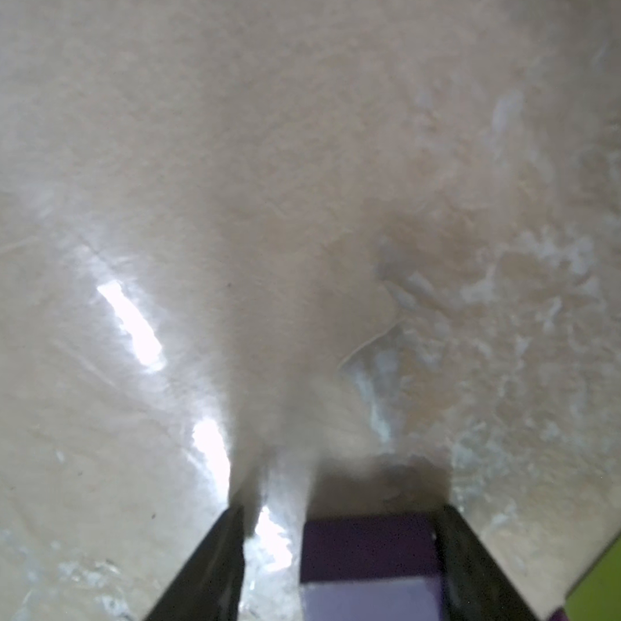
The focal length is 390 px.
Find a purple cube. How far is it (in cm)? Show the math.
Pixel: (369, 569)
Endpoints: (300, 587), (441, 587)
Size in pixels = 441 - 300 = 141 px
Physical size: about 2.9 cm
Depth = focal length * physical size / size in pixels = 390 * 2.9 / 141 = 8.0 cm
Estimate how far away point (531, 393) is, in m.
0.084
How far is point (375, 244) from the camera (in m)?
0.073
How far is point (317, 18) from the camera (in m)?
0.061
